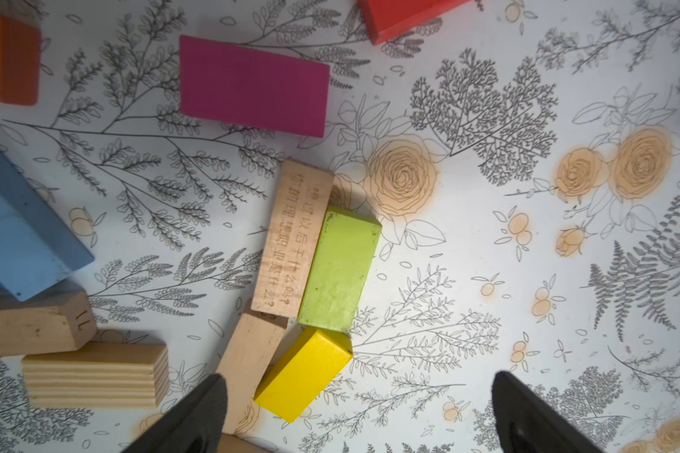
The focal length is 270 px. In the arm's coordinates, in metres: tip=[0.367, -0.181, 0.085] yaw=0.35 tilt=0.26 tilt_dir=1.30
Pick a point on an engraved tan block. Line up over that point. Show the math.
Engraved tan block: pixel (287, 240)
Spot straight below the gripper: (340, 302)
Error right in the picture ≈ -0.025 m
Error up in the picture ≈ 0.034 m
Picture right, in the arm's axes = (cos(yaw), sin(yaw)) = (cos(0.35), sin(0.35)) = (0.939, 0.343)
Picture up, in the arm's axes = (-sin(yaw), cos(yaw)) = (-0.343, 0.939)
Move = error right · picture right + error up · picture up = -0.025 · (0.939, 0.343) + 0.034 · (-0.343, 0.939) = (-0.035, 0.023) m
New position = tip + move = (0.367, -0.181) + (-0.035, 0.023) = (0.332, -0.158) m
Length of the move = √((-0.035)² + 0.023²) = 0.042 m
Lined up to begin with (within 0.02 m)? 0.042 ≥ 0.02, so no
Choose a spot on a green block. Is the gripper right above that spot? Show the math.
Green block: pixel (340, 267)
Spot straight below the gripper: (340, 302)
Error right in the picture ≈ 0.000 m
Error up in the picture ≈ 0.019 m
Picture right, in the arm's axes = (cos(yaw), sin(yaw)) = (cos(0.35), sin(0.35)) = (0.939, 0.343)
Picture up, in the arm's axes = (-sin(yaw), cos(yaw)) = (-0.343, 0.939)
Move = error right · picture right + error up · picture up = 0.000 · (0.939, 0.343) + 0.019 · (-0.343, 0.939) = (-0.007, 0.018) m
New position = tip + move = (0.367, -0.181) + (-0.007, 0.018) = (0.360, -0.163) m
Length of the move = √((-0.007)² + 0.018²) = 0.019 m
Lined up (within 0.02 m)? 0.019 < 0.02, so yes
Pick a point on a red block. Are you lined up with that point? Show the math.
Red block: pixel (409, 8)
Spot straight below the gripper: (340, 302)
Error right in the picture ≈ 0.030 m
Error up in the picture ≈ 0.126 m
Picture right, in the arm's axes = (cos(yaw), sin(yaw)) = (cos(0.35), sin(0.35)) = (0.939, 0.343)
Picture up, in the arm's axes = (-sin(yaw), cos(yaw)) = (-0.343, 0.939)
Move = error right · picture right + error up · picture up = 0.030 · (0.939, 0.343) + 0.126 · (-0.343, 0.939) = (-0.015, 0.129) m
New position = tip + move = (0.367, -0.181) + (-0.015, 0.129) = (0.352, -0.052) m
Length of the move = √((-0.015)² + 0.129²) = 0.130 m
Lined up (within 0.02 m)? 0.130 ≥ 0.02, so no
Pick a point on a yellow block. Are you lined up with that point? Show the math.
Yellow block: pixel (304, 374)
Spot straight below the gripper: (340, 302)
Error right in the picture ≈ -0.022 m
Error up in the picture ≈ -0.043 m
Picture right, in the arm's axes = (cos(yaw), sin(yaw)) = (cos(0.35), sin(0.35)) = (0.939, 0.343)
Picture up, in the arm's axes = (-sin(yaw), cos(yaw)) = (-0.343, 0.939)
Move = error right · picture right + error up · picture up = -0.022 · (0.939, 0.343) + (-0.043) · (-0.343, 0.939) = (-0.006, -0.048) m
New position = tip + move = (0.367, -0.181) + (-0.006, -0.048) = (0.361, -0.229) m
Length of the move = √((-0.006)² + (-0.048)²) = 0.048 m
Lined up (within 0.02 m)? 0.048 ≥ 0.02, so no
